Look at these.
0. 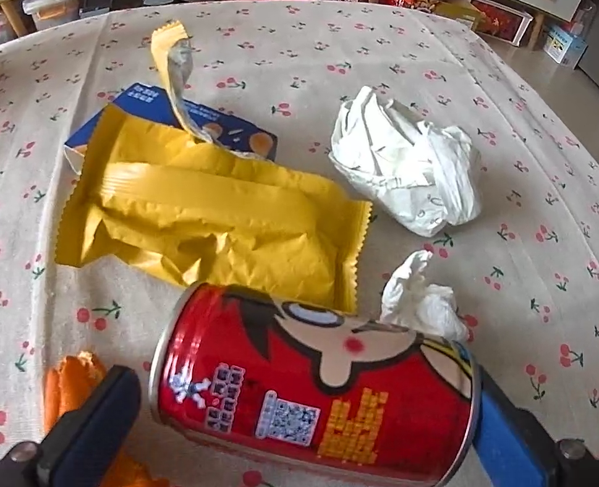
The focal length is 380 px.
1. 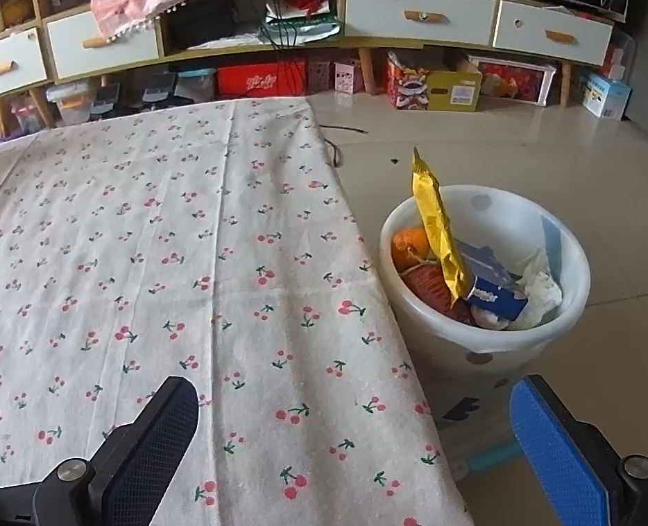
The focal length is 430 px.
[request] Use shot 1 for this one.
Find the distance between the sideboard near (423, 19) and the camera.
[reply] Somewhere near 110.2 cm.
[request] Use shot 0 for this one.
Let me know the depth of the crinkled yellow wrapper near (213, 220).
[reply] About 13.6 cm.
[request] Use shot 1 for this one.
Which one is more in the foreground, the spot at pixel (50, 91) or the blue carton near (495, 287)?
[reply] It looks like the blue carton near (495, 287) is nearer.
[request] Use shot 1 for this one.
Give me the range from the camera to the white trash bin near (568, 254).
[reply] 34.4 cm from the camera.
